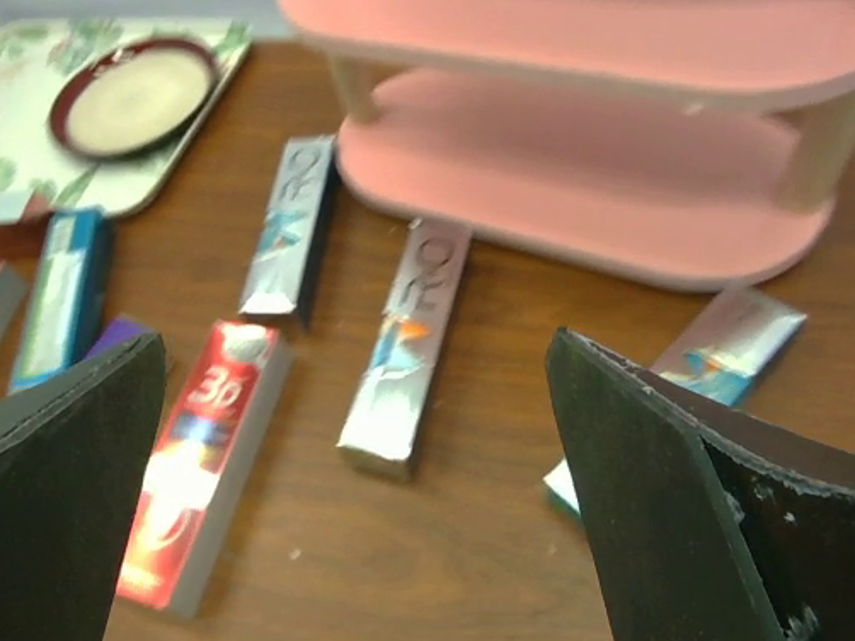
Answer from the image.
Taken left-right from the claw, the red toothpaste carton @ (x=213, y=432) is located 10.1cm left.
Moving straight along its axis, the tool tip reaches the level of the red toothpaste carton @ (x=213, y=432) after 12.5cm.
